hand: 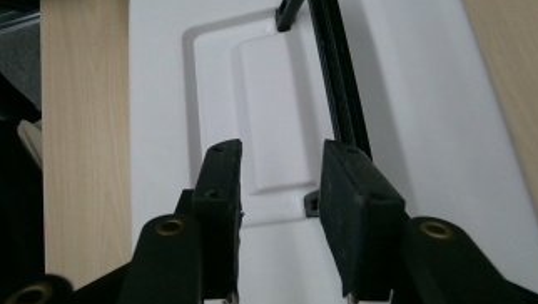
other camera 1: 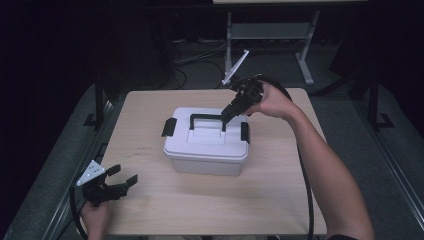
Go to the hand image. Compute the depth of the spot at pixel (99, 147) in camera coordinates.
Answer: It's about 34.9 cm away.
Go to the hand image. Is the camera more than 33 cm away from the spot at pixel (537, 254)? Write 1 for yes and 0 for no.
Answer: 0
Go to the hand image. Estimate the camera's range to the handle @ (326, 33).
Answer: That's 15.4 cm.
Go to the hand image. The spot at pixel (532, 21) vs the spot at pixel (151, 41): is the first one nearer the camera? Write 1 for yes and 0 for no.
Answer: 0
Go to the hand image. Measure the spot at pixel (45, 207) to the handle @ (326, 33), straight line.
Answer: Roughly 32.3 cm.
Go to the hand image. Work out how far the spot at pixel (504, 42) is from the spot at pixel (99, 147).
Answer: roughly 37.9 cm
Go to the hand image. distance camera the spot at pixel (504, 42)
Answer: The spot at pixel (504, 42) sits about 31.9 cm away.
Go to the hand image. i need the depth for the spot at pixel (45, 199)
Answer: About 34.3 cm from the camera.
